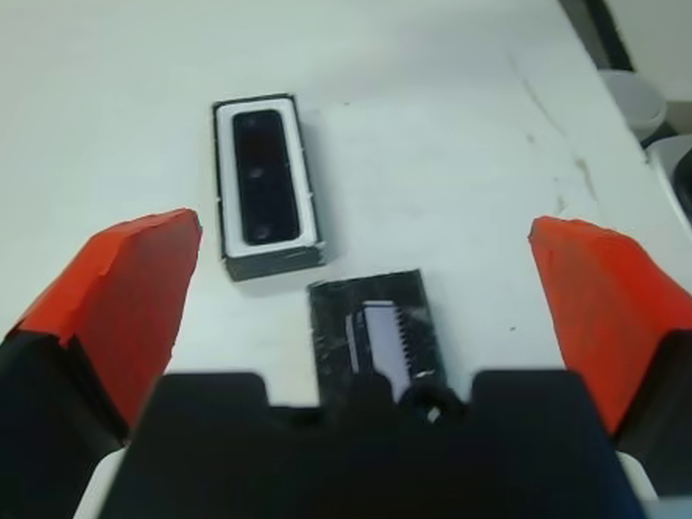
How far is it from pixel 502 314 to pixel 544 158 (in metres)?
0.11

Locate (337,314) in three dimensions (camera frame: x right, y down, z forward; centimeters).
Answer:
(-0.4, 2.4, 20.4)

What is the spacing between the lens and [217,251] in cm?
25.6

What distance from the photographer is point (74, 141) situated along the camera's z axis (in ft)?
0.97

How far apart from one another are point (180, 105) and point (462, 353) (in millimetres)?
234

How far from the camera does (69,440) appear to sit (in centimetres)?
7.7

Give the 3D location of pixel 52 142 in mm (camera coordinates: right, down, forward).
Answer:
(-179, -71, 296)

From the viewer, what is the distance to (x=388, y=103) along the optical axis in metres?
0.31

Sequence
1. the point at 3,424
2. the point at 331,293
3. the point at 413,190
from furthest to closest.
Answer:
1. the point at 413,190
2. the point at 331,293
3. the point at 3,424

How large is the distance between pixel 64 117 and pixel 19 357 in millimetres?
289

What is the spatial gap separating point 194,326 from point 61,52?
237 millimetres

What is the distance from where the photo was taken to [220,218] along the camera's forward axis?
24.2 cm

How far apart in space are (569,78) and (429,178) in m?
0.13

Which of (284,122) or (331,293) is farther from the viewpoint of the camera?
(284,122)

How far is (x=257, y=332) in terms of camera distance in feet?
0.77

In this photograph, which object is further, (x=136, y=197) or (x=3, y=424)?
(x=136, y=197)

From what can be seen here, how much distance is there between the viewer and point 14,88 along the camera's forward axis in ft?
1.05

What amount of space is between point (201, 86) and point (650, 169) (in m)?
0.29

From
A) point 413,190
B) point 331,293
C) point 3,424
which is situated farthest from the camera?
point 413,190

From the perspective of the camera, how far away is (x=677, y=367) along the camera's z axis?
0.237ft

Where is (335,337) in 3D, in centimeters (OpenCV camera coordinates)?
(-0.4, 3.3, 19.9)

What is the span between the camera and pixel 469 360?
0.22 metres

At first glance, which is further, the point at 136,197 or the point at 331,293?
the point at 136,197
